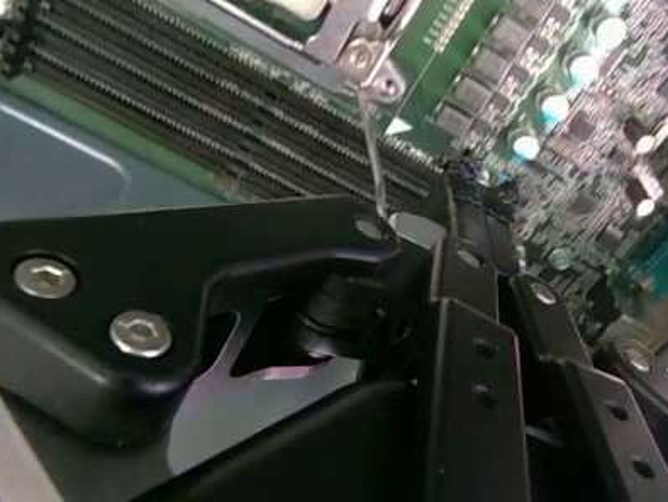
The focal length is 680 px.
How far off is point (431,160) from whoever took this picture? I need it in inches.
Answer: 8.5
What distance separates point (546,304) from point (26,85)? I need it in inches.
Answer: 7.0
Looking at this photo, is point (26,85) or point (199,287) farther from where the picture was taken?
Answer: point (26,85)
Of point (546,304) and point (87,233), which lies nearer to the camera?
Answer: point (87,233)
